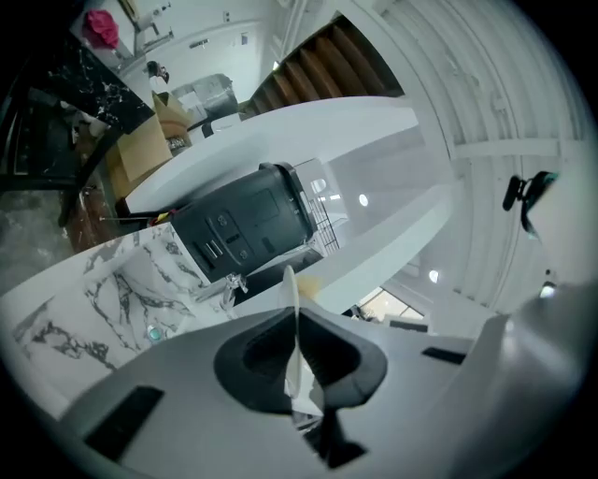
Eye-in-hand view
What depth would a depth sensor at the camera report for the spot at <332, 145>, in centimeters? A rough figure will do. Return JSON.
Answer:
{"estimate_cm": 154}
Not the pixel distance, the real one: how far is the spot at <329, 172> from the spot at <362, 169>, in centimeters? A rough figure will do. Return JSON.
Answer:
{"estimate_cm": 134}
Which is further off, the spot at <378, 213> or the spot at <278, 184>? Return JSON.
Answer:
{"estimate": "spot at <378, 213>"}
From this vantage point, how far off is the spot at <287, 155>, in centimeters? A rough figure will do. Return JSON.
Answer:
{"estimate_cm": 122}
